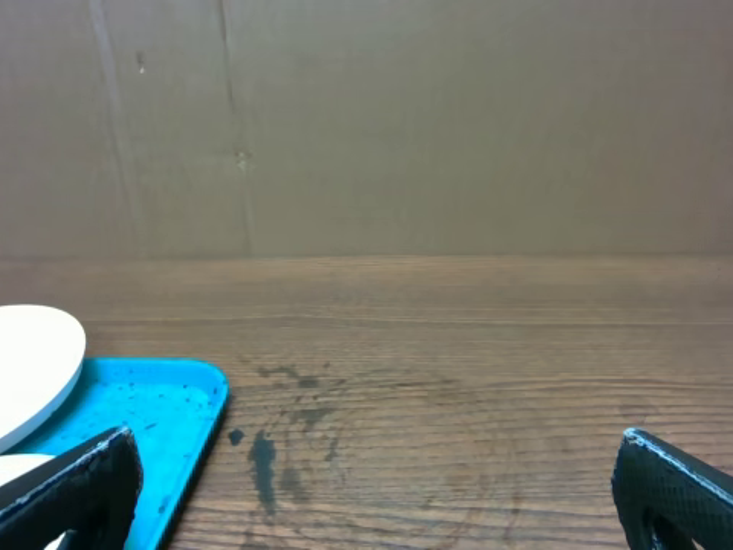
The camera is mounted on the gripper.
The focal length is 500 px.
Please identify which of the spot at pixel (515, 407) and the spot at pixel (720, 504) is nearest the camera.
the spot at pixel (720, 504)
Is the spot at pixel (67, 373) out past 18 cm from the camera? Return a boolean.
true
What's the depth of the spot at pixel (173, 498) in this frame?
around 28.9 cm
